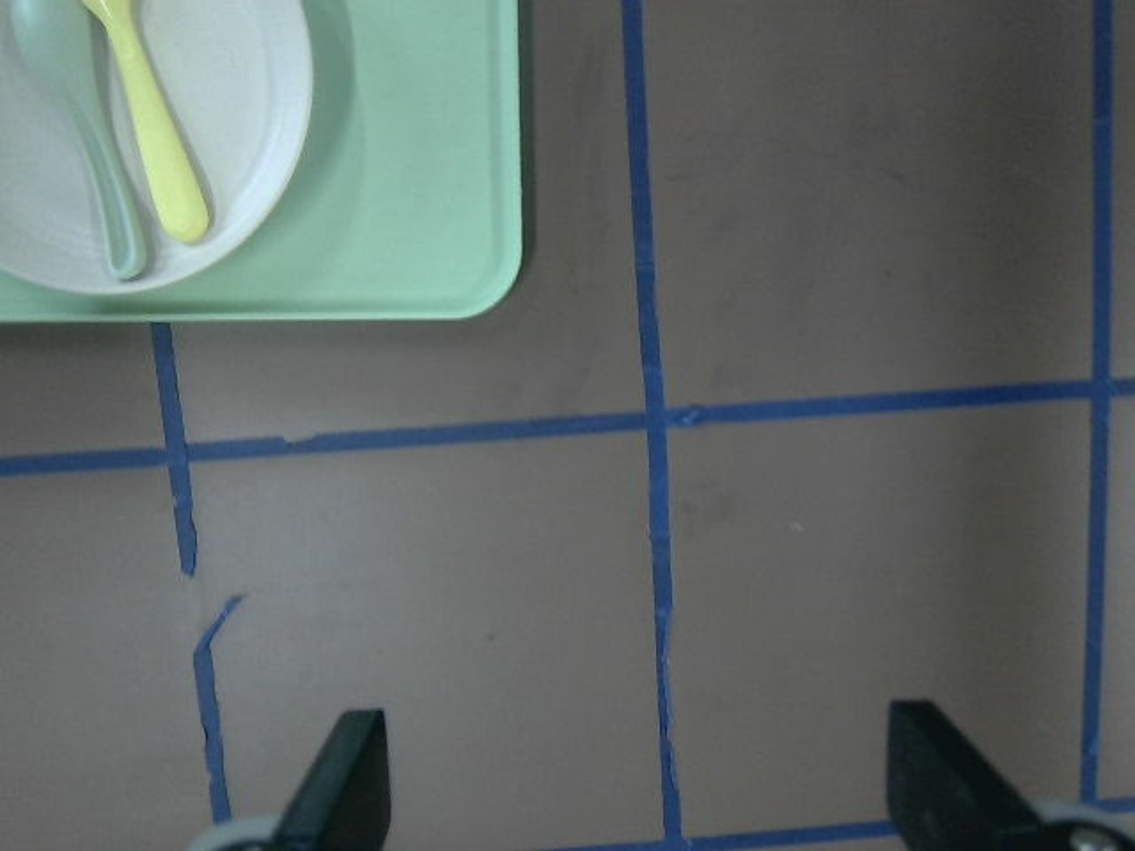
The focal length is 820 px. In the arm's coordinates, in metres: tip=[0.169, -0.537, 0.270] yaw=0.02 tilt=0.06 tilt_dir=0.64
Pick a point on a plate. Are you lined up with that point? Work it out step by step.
Plate: at (231, 61)
Spot straight below the gripper: (574, 502)
Gap right in the picture: about -0.158 m
Gap up in the picture: about 0.220 m
Picture right, in the arm's axes = (cos(yaw), sin(yaw)) = (cos(0.02), sin(0.02)) = (1.000, 0.020)
Picture up, in the arm's axes = (-sin(yaw), cos(yaw)) = (-0.020, 1.000)
Move = gap right * picture right + gap up * picture up = -0.158 * (1.000, 0.020) + 0.220 * (-0.020, 1.000) = (-0.162, 0.217) m
Target = tip + move = (0.169, -0.537) + (-0.162, 0.217) = (0.007, -0.320) m
Length of the move = sqrt((-0.162)^2 + 0.217^2) = 0.271 m
Lined up (within 0.02 m)? 0.271 >= 0.02, so no
